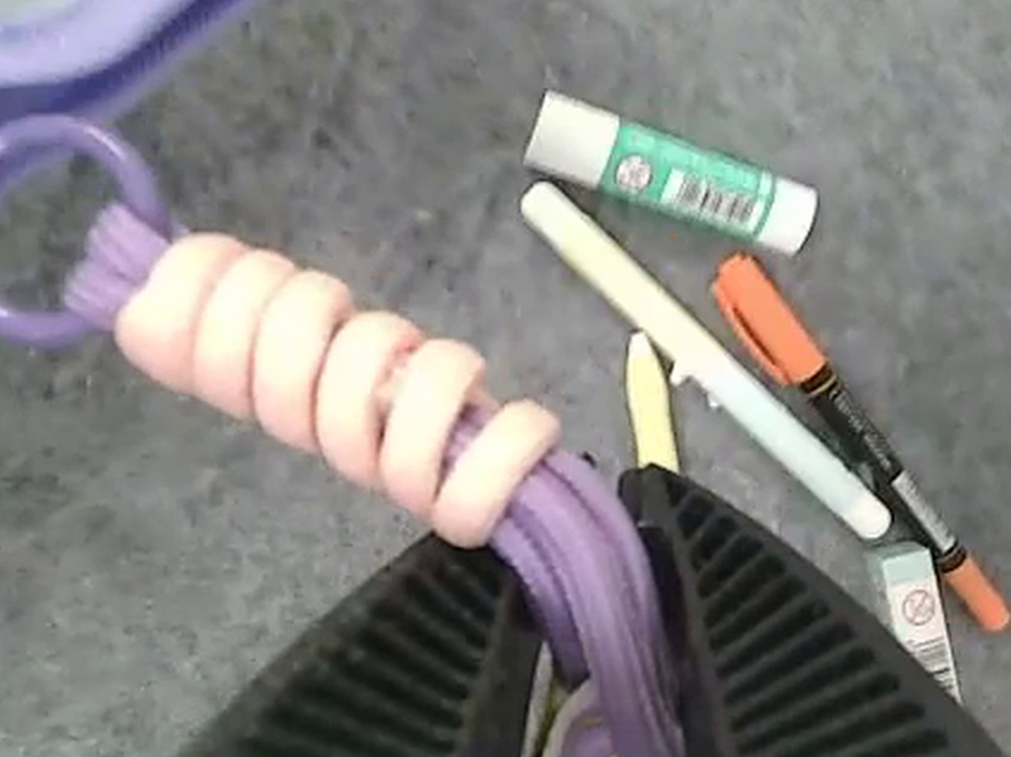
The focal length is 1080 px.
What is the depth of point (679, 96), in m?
0.326
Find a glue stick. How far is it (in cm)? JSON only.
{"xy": [670, 175], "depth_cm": 29.7}
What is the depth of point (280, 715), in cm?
8.8
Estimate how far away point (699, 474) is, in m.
0.320
